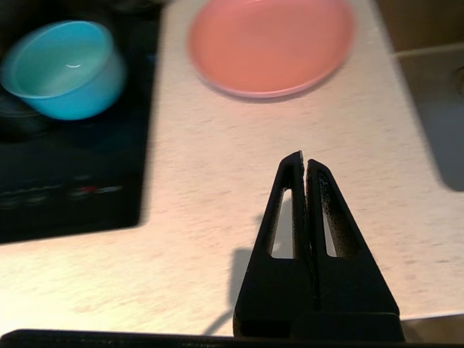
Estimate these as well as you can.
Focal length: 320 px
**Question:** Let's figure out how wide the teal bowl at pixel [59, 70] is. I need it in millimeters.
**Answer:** Something like 115 mm.

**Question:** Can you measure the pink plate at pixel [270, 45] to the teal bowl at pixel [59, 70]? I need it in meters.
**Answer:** About 0.262 m, straight-line.

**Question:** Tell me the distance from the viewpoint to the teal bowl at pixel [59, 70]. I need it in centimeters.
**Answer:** That's 38.4 cm.

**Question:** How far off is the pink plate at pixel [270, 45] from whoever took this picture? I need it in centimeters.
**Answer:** Close to 40.3 cm.

